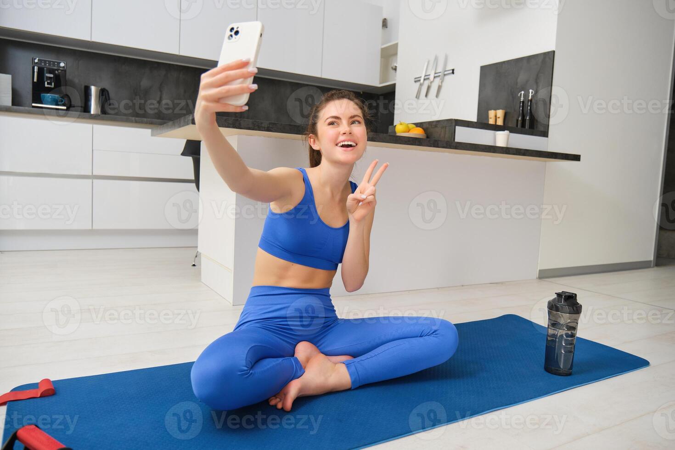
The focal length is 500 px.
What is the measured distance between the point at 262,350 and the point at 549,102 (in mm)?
2920

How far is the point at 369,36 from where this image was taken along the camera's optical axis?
5023 millimetres

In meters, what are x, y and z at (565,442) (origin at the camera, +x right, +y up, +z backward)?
(0.53, -0.51, -1.17)

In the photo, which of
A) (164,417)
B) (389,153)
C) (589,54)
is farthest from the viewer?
(589,54)

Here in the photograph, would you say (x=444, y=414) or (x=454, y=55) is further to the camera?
(x=454, y=55)

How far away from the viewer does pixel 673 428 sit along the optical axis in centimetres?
128

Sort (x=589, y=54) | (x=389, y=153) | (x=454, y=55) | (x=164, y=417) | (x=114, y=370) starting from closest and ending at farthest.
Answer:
(x=164, y=417) < (x=114, y=370) < (x=389, y=153) < (x=589, y=54) < (x=454, y=55)

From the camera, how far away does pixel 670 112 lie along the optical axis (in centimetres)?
407

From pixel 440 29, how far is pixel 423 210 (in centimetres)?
219

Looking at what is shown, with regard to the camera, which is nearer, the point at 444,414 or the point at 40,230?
the point at 444,414

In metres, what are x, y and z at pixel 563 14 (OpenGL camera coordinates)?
(1.48, 1.38, -3.30)

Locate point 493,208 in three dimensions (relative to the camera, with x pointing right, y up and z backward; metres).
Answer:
(0.96, 0.10, -3.10)

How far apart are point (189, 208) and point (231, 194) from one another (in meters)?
1.97

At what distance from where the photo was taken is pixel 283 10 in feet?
15.0

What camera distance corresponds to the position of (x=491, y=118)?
3.60m

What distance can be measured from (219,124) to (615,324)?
194 cm

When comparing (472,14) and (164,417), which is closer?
(164,417)

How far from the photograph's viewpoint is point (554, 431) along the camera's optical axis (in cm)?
123

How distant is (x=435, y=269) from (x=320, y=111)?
163 centimetres

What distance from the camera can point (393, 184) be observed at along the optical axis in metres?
2.67

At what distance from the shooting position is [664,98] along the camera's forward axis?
159 inches

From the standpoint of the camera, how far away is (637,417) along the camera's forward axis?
1.34 meters

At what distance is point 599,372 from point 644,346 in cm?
47
